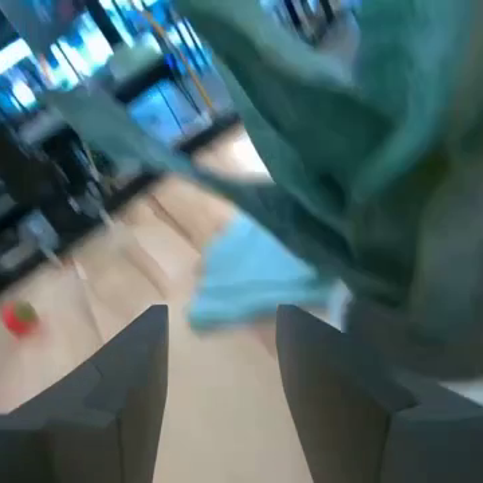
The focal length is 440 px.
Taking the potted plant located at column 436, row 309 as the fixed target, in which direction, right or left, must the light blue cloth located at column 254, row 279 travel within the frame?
right
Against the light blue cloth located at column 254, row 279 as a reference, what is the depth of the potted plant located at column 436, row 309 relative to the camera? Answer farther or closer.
closer
